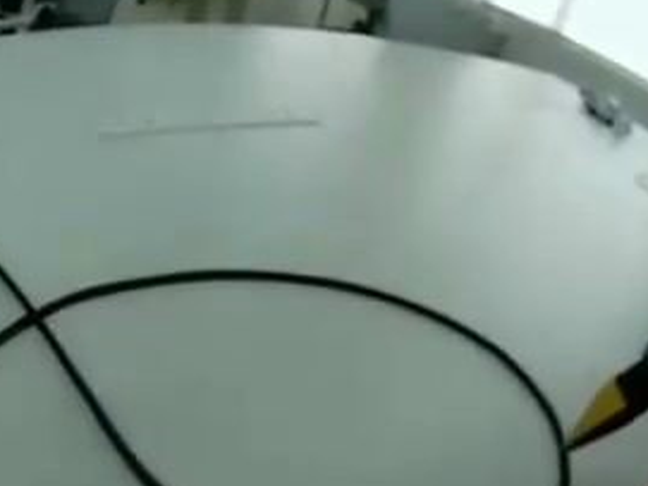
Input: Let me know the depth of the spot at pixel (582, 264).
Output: approx. 52.7 cm
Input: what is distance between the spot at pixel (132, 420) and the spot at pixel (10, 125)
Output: approx. 43.8 cm
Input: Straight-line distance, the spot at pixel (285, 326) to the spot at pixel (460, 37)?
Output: approx. 159.0 cm
